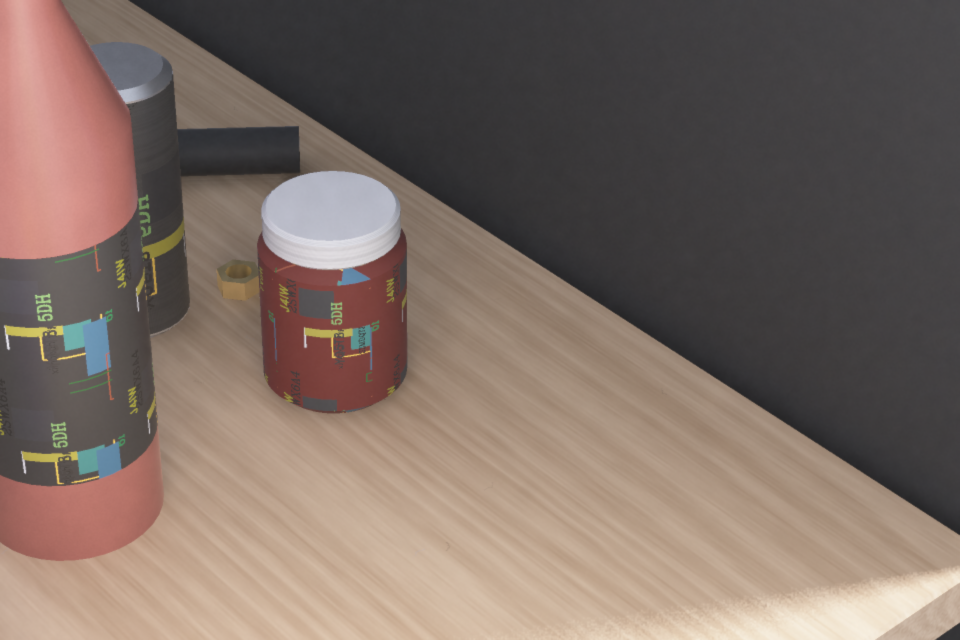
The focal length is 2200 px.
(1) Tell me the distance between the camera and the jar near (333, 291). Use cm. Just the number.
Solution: 94.8
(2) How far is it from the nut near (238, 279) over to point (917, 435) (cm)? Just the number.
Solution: 33.2
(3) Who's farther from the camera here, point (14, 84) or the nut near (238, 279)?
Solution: nut near (238, 279)
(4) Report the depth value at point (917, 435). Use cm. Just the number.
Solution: 95.0
